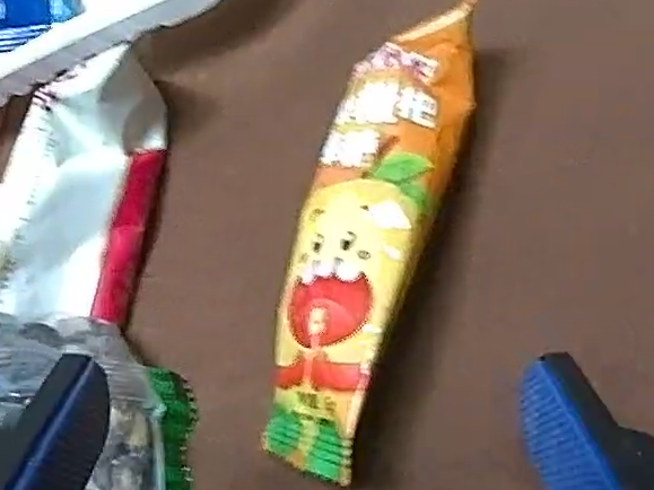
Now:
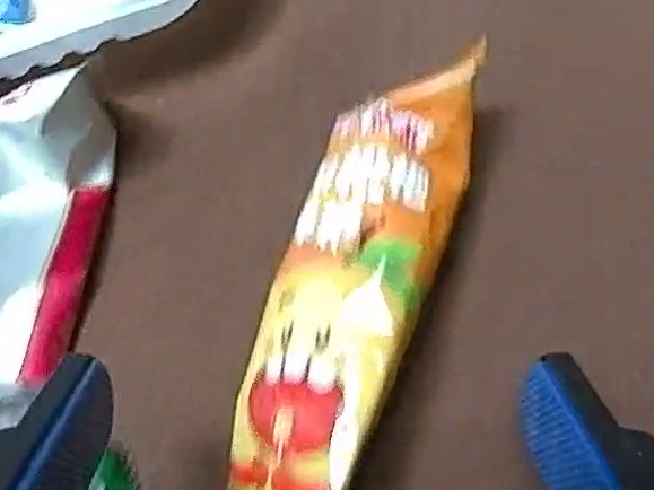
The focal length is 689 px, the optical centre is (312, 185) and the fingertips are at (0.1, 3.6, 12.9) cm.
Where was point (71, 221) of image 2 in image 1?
[129, 181]
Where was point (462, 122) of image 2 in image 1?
[462, 54]
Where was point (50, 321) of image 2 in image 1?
[114, 268]
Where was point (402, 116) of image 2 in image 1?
[409, 55]
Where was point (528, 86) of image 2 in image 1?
[530, 36]
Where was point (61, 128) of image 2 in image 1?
[116, 96]
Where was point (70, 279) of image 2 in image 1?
[131, 231]
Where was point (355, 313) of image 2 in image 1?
[376, 218]
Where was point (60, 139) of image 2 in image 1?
[116, 106]
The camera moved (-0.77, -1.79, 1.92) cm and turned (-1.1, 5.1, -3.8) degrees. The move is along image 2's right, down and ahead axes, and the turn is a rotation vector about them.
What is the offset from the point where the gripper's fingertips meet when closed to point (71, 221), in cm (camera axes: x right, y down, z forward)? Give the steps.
Match in image 1: (129, 181)
Lens distortion: small
With the camera's turn undone = (129, 181) rotated by (1.1, -5.1, 3.8) degrees = (63, 153)
Disparity in y = 153 - 221 = -68 px
Pixels from centre = 153 - 185 = -32 px
Depth = (focal length · move down - pixels from centre · move ahead) / disparity = (689 · (-1.79) - (-32) · 1.92) / (-68) = (-1233.31 - (-61.44)) / (-68) = -1171.87 / (-68) = 17.2 cm
Right of the camera ≈ -6.3 cm
Down from the camera ≈ 0.9 cm
Offset = (right, down, depth) - fingertips = (-6.3, 0.9, 17.2) - (0.1, 3.6, 12.9) = (-6.4, -2.7, 4.3) cm
Between the fingers? no
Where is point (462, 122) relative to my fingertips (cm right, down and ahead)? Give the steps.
Match in image 1: (462, 54)
Lens distortion: small
With the camera's turn undone = (462, 54) rotated by (1.1, -5.1, 3.8) degrees = (408, 51)
Disparity in y = 51 - 122 = -71 px
Pixels from centre = 51 - 185 = -134 px
Depth = (focal length · move down - pixels from centre · move ahead) / disparity = (689 · (-1.79) - (-134) · 1.92) / (-71) = (-1233.31 - (-257.28)) / (-71) = -976.03 / (-71) = 13.7 cm
Right of the camera = (x - centre x) · depth / focal length = (462 - 312) · 13.7 / 689 = 3.0 cm
Down from the camera = (y - centre y) · depth / focal length = (122 - 185) · 13.7 / 689 = -1.3 cm
Offset = (right, down, depth) - fingertips = (3.0, -1.3, 13.7) - (0.1, 3.6, 12.9) = (2.9, -4.9, 0.8) cm
Between the fingers? no
